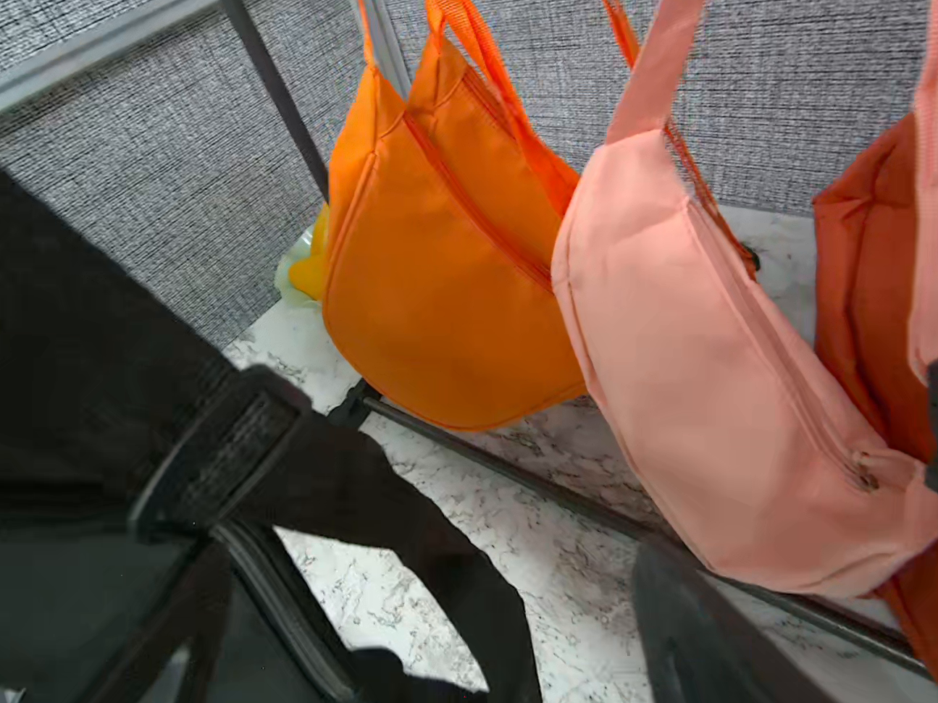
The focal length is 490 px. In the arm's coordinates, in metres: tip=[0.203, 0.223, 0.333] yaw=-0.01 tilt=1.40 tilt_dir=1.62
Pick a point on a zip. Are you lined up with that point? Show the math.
Zip: pixel (849, 463)
Spot straight below the gripper: below the picture
Offset right in the picture ≈ 0.183 m
Offset up in the picture ≈ 0.126 m
Picture right, in the arm's axes = (cos(yaw), sin(yaw)) = (cos(-0.01), sin(-0.01)) = (1.000, -0.010)
Picture up, in the arm's axes = (-sin(yaw), cos(yaw)) = (0.010, 1.000)
Move = offset right · picture right + offset up · picture up = 0.183 · (1.000, -0.010) + 0.126 · (0.010, 1.000) = (0.184, 0.124) m
Target = tip + move = (0.203, 0.223) + (0.184, 0.124) = (0.387, 0.347) m
Length of the move = √(0.184² + 0.124²) = 0.222 m
Lined up (within 0.02 m)? 0.222 ≥ 0.02, so no
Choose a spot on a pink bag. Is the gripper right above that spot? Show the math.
Pink bag: pixel (776, 481)
Spot straight below the gripper: below the picture
Offset right in the picture ≈ 0.140 m
Offset up in the picture ≈ 0.119 m
Picture right, in the arm's axes = (cos(yaw), sin(yaw)) = (cos(-0.01), sin(-0.01)) = (1.000, -0.010)
Picture up, in the arm's axes = (-sin(yaw), cos(yaw)) = (0.010, 1.000)
Move = offset right · picture right + offset up · picture up = 0.140 · (1.000, -0.010) + 0.119 · (0.010, 1.000) = (0.141, 0.118) m
Target = tip + move = (0.203, 0.223) + (0.141, 0.118) = (0.344, 0.341) m
Length of the move = √(0.141² + 0.118²) = 0.184 m
Lined up (within 0.02 m)? 0.184 ≥ 0.02, so no
